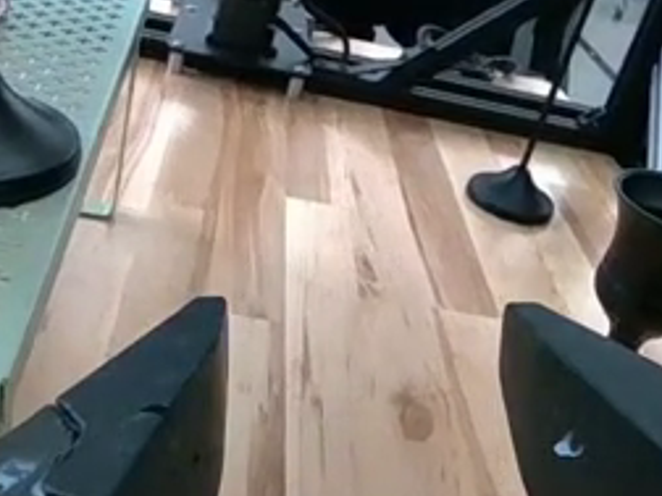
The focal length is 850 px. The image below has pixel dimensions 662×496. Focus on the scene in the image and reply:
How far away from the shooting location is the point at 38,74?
0.34 m

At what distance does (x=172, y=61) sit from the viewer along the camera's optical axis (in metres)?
0.74

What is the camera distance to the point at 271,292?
0.49m

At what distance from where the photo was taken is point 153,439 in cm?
7.1

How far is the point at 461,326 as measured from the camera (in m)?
0.52

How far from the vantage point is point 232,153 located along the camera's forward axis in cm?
63.7

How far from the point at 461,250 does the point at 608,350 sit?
508mm

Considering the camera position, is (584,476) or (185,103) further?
(185,103)

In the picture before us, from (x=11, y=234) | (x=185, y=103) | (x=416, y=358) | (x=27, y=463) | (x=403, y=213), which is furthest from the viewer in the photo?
(x=185, y=103)

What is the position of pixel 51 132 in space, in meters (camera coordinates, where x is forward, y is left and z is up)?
(0.274, 0.092, 0.038)

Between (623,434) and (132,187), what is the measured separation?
1.674 ft

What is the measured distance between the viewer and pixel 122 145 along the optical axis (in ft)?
1.95

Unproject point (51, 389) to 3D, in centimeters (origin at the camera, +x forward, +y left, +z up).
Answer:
(38.6, 12.8, -6.5)

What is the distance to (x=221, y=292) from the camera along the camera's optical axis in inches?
19.01

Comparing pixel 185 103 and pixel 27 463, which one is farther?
pixel 185 103

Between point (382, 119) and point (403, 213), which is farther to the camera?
point (382, 119)

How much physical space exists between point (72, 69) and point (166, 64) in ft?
1.35

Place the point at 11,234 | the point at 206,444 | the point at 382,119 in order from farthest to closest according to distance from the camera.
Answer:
the point at 382,119
the point at 11,234
the point at 206,444

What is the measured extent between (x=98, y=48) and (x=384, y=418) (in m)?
0.23

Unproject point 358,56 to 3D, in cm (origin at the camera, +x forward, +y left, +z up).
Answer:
(82.8, -2.6, 18.8)

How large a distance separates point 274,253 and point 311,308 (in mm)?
56

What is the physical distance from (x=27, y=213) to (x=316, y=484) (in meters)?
0.19

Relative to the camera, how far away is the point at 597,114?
0.83 meters
